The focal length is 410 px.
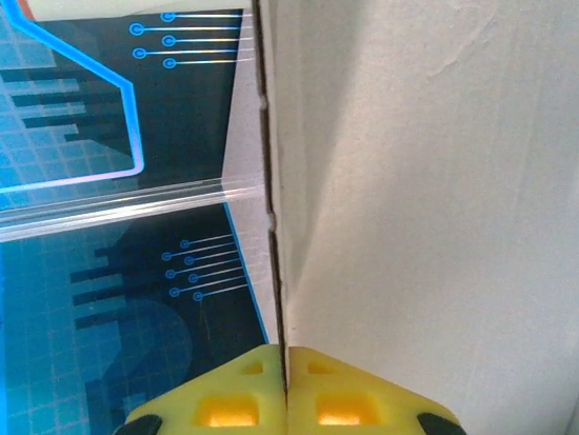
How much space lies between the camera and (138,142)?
0.69 metres

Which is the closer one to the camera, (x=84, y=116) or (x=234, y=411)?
(x=234, y=411)

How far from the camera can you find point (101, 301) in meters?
0.72

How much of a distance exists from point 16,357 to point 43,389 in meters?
0.07

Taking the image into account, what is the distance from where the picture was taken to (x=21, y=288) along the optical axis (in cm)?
70.1

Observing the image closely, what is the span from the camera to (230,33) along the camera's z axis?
558 mm

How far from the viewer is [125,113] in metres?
0.62

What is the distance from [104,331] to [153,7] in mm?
595

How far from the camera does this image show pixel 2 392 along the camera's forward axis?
0.62 metres

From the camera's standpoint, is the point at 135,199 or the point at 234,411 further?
the point at 135,199

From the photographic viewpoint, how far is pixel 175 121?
2.208ft

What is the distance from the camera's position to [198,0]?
0.26 meters

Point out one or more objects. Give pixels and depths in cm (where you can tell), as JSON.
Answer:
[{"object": "blue circuit-patterned wall", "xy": [50, 119], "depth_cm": 59.0}, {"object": "pale grey cardboard panel", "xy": [439, 171]}]

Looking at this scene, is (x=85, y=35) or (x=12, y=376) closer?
(x=85, y=35)

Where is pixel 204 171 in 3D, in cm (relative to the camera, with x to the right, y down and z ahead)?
(-16.8, -9.2, 81.6)

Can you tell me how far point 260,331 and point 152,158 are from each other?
371mm

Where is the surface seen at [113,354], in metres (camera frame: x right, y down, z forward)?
(-0.295, 0.229, 0.681)

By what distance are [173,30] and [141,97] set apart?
0.12 meters
